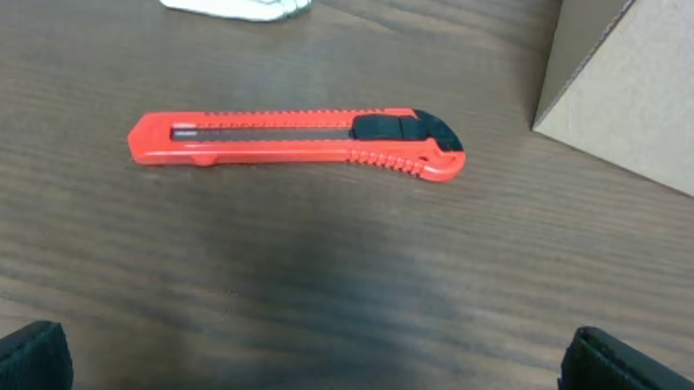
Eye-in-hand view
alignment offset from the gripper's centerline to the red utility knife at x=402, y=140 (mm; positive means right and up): [+39, -23]
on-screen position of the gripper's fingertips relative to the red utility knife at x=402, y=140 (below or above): below
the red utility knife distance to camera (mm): 240
